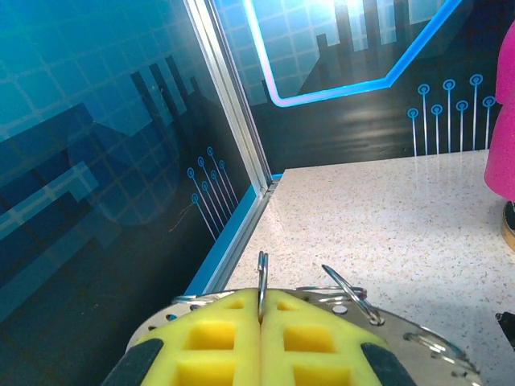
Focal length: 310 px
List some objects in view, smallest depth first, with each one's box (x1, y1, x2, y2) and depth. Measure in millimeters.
1. bright pink object: [484, 22, 515, 202], 241 mm
2. round black gold object: [502, 202, 515, 251], 383 mm

